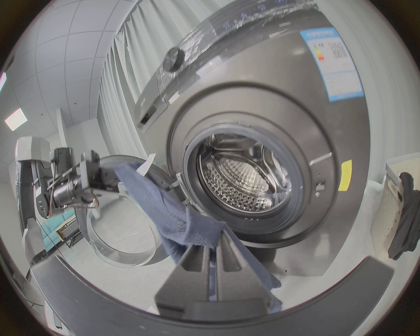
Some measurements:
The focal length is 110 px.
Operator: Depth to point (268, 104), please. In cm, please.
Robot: Maybe 15.9 cm.
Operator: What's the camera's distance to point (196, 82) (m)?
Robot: 0.195 m or so.
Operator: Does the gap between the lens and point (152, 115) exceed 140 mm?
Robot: yes
